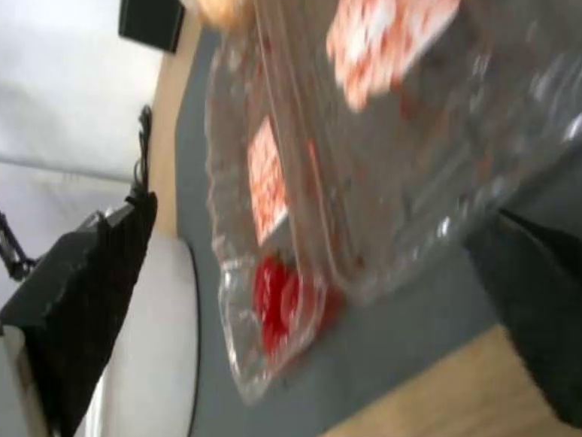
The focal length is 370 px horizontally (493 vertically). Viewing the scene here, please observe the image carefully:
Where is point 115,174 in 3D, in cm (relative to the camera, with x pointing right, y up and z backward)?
(-46.3, 8.8, -94.9)

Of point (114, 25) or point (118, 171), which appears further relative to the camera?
point (118, 171)

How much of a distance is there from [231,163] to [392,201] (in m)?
0.137

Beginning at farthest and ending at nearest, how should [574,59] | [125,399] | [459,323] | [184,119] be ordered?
[184,119]
[125,399]
[459,323]
[574,59]

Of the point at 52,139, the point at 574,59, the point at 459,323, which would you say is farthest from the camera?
the point at 52,139

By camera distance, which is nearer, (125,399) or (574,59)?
(574,59)

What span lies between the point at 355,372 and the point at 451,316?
0.196ft

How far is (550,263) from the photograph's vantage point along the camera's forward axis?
0.085m

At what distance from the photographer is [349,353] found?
0.189 m

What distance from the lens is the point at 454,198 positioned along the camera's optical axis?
0.140 metres

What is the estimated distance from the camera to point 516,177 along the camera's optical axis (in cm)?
12.3

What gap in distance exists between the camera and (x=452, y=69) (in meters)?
0.144

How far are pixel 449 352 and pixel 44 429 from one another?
129 mm

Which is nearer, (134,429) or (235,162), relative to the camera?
(235,162)

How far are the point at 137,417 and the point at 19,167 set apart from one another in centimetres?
76.0

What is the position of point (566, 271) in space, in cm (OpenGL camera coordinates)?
(6.0, -0.9, -8.1)

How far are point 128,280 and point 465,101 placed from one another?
0.415 feet

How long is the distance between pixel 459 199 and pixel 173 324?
0.919 ft

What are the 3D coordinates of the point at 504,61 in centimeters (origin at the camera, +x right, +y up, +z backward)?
(7.4, 4.1, -12.8)

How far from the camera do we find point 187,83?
1.679ft

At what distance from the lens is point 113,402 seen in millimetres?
304

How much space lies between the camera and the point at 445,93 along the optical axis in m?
0.146

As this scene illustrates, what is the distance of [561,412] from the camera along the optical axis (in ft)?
0.275
